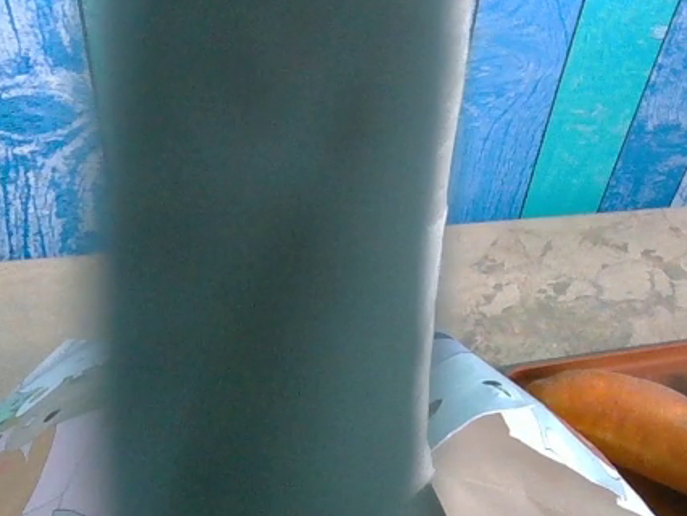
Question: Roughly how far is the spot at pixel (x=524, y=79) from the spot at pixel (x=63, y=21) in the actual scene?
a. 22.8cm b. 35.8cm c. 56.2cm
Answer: b

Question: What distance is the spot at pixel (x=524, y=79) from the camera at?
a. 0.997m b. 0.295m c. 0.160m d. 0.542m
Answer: d

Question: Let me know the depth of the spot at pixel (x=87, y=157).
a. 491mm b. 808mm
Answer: a

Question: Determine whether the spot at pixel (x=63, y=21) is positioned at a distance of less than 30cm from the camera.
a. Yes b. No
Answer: b

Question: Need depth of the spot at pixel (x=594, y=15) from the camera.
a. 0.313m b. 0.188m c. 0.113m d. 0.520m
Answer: d

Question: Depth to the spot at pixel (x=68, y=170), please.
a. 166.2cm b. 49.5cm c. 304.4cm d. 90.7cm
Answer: b

